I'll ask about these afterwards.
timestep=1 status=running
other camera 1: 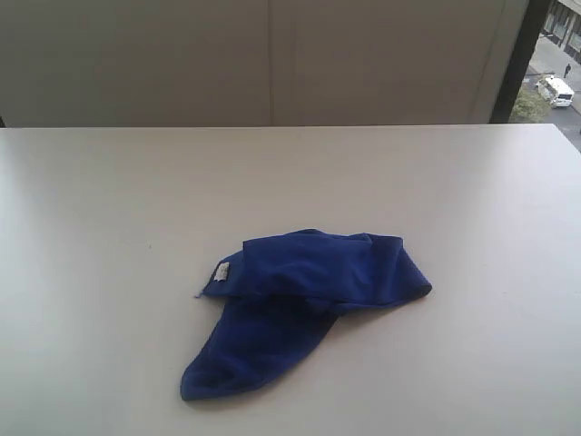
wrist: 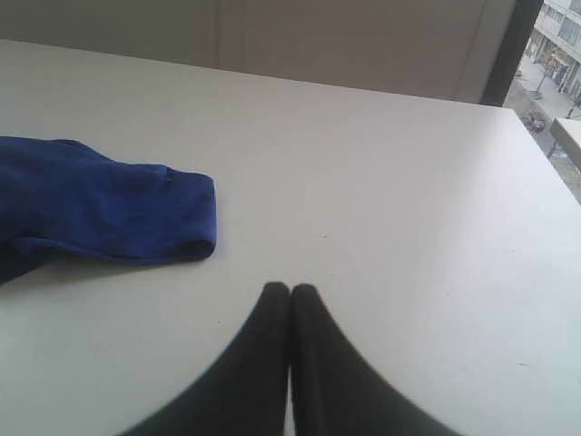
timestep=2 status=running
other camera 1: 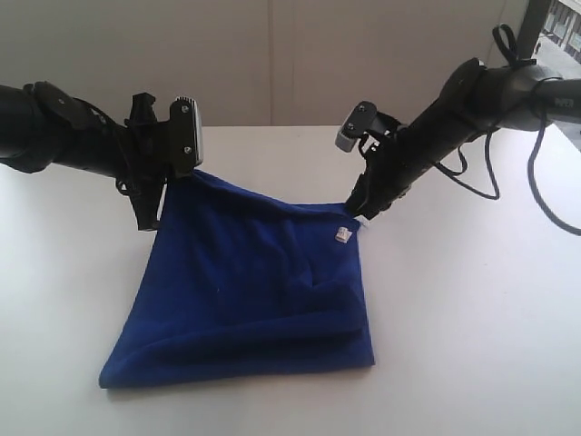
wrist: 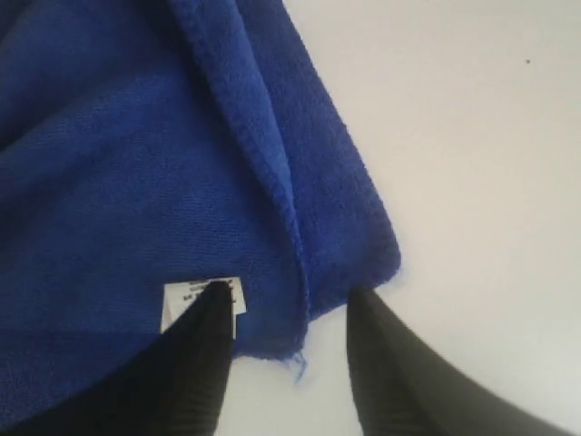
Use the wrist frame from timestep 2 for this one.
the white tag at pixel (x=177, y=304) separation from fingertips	5.1 cm
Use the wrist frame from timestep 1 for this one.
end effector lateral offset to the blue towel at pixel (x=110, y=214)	15.1 cm left
